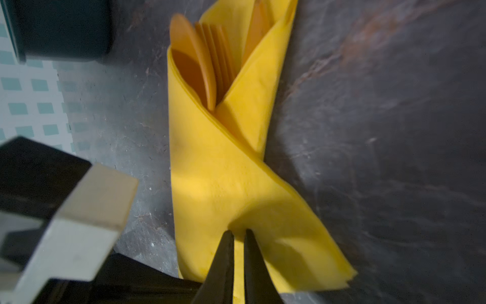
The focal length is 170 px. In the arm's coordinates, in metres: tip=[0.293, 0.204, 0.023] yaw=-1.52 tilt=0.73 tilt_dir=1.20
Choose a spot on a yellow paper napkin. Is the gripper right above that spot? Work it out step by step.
Yellow paper napkin: pixel (228, 192)
Where the gripper would land: (237, 241)
Offset right in the picture ≈ -0.005 m
Offset up in the picture ≈ 0.027 m
Picture right, in the arm's axes = (cos(yaw), sin(yaw)) = (cos(-1.52), sin(-1.52)) = (0.051, -0.999)
Picture up, in the arm's axes = (-sin(yaw), cos(yaw)) = (0.999, 0.051)
Move = offset right × picture right + offset up × picture up = -0.005 × (0.051, -0.999) + 0.027 × (0.999, 0.051) = (0.027, 0.006) m
New position = tip + move = (0.293, 0.204) + (0.027, 0.006) = (0.320, 0.210) m
Distance to move = √(0.027² + 0.006²) = 0.028 m
Lined up (within 0.02 m)? 0.028 ≥ 0.02, so no
